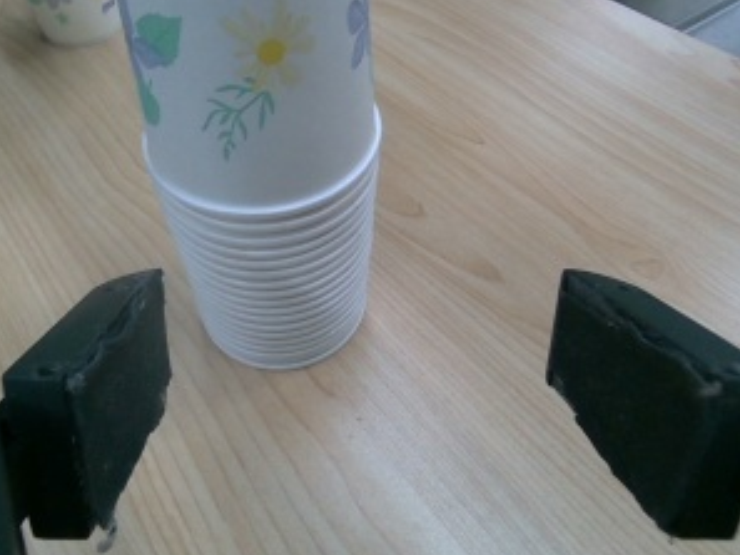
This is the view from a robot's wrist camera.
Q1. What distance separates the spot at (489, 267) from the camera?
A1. 0.256 meters.

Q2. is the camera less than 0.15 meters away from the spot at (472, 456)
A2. No.

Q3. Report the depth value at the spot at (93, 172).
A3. 0.278 meters.

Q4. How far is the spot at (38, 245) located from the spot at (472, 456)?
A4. 0.219 meters.

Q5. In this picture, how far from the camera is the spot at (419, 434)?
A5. 0.208 meters.

